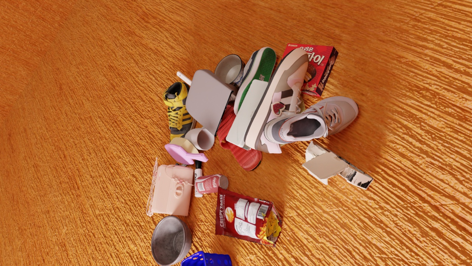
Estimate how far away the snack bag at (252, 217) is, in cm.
90.3
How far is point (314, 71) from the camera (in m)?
0.95
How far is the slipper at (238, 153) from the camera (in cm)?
102.9
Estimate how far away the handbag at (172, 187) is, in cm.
112.9
